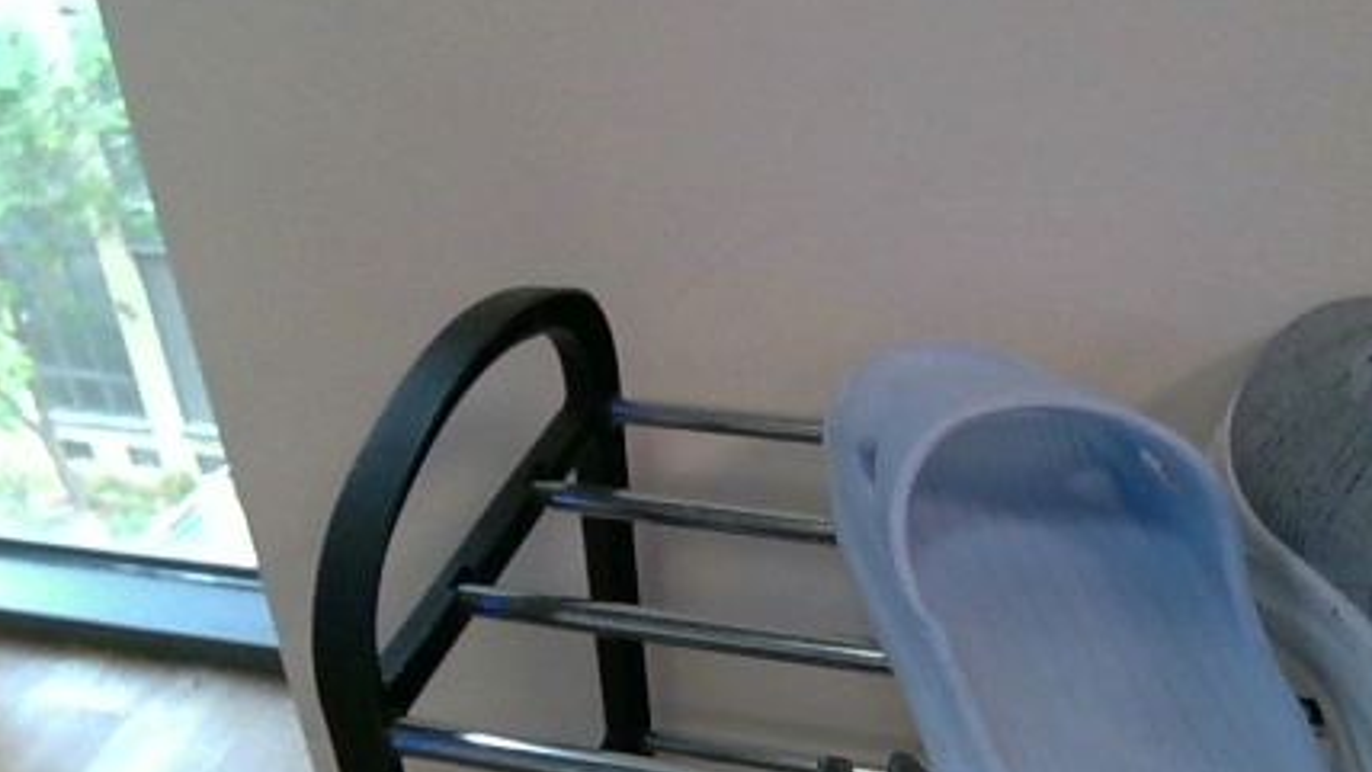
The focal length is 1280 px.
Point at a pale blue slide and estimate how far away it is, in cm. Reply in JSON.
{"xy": [1040, 542], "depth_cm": 37.0}
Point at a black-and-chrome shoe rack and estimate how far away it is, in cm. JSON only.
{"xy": [405, 651], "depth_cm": 35.6}
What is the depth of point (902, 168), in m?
0.443
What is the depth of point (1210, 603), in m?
0.329
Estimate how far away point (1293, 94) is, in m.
0.406
